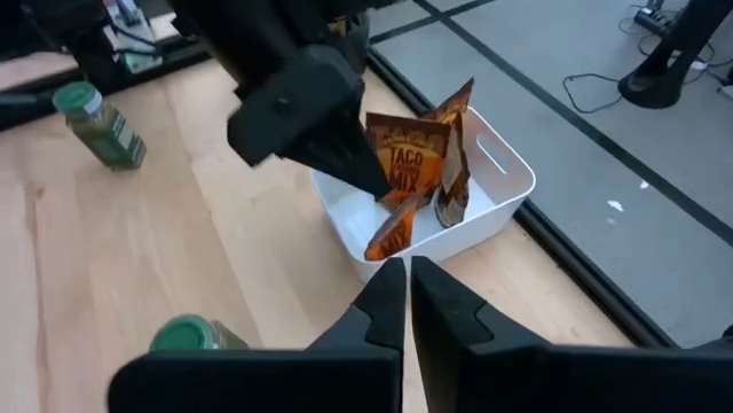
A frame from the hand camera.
Prompt: To tow the green-lidded jar at 100,126 closer to the centre of the photo, which side of it should the rope be tied to, left or right?
Response: right

Prompt: To push the packet at 408,139 away from the green-lidded jar at 100,126, which side of the packet at 408,139 does my hand go on, left or right, from the camera's view?
Response: left

